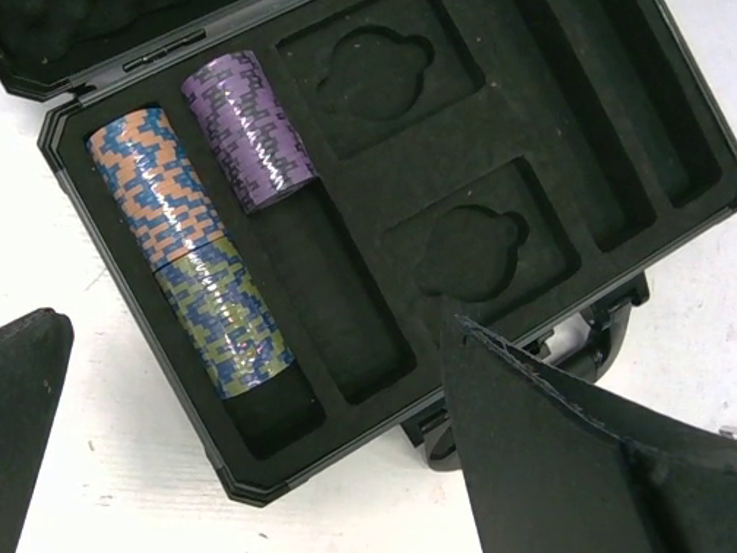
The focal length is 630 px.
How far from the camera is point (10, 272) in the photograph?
0.31 m

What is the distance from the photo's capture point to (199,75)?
0.28 metres

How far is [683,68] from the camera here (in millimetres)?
375

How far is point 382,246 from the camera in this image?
31.6 cm

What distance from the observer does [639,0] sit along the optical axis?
0.37 metres

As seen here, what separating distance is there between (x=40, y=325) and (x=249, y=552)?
26.0 centimetres

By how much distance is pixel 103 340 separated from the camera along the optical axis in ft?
1.06

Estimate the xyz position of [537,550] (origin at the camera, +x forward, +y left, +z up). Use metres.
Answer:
(0.100, -0.025, -0.041)

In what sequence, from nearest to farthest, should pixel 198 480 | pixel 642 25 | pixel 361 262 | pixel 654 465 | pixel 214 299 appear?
1. pixel 654 465
2. pixel 214 299
3. pixel 361 262
4. pixel 198 480
5. pixel 642 25

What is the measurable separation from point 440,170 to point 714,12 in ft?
0.85

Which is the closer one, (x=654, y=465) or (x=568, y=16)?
(x=654, y=465)

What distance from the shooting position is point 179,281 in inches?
10.79

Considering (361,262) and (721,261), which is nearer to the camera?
(361,262)

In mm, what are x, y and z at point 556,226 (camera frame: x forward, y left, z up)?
(346, -96, 27)

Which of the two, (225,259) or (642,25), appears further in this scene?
(642,25)

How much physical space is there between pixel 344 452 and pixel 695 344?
0.26 metres

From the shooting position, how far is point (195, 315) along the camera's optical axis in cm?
27.6

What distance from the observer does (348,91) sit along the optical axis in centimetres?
32.5

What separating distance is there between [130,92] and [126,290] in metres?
0.09

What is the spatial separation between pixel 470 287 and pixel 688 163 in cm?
15.0

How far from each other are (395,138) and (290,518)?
0.697 ft

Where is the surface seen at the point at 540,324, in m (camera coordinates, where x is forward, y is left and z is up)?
(0.341, -0.086, -0.024)

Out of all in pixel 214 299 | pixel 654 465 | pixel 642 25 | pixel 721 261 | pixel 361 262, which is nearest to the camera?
pixel 654 465
